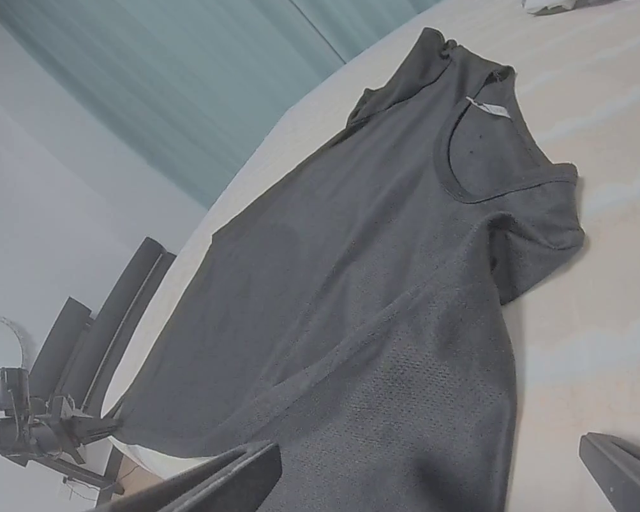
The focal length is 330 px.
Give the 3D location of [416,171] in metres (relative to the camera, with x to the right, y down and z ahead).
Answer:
(0.073, -0.068, 0.249)

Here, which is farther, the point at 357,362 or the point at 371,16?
the point at 371,16

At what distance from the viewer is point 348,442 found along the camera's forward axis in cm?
14.0

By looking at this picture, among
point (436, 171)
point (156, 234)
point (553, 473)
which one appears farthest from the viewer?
point (156, 234)

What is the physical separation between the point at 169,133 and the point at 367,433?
8.389 feet

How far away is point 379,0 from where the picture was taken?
4.165 ft

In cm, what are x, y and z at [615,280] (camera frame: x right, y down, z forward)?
(11.2, 0.8, 9.3)

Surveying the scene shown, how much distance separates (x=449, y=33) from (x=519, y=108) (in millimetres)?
429

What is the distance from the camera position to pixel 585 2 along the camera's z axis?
0.776 feet

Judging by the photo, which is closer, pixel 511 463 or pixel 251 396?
pixel 511 463

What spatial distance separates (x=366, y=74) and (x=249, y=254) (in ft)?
1.893

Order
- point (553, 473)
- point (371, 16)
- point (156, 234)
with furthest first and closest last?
point (156, 234)
point (371, 16)
point (553, 473)

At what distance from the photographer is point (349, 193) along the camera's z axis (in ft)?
1.048

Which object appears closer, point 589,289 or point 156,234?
point 589,289

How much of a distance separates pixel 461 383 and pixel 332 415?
0.073 meters

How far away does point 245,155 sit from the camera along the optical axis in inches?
88.75

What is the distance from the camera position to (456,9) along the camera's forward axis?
64.9 cm

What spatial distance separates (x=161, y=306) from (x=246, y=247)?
462mm

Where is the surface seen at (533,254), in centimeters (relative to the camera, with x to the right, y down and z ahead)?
(9.3, -0.2, 12.5)

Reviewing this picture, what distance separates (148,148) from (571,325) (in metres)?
2.807

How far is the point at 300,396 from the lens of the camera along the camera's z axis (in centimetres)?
18.4

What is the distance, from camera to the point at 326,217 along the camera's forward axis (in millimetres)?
322

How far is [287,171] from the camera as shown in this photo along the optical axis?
2.008ft
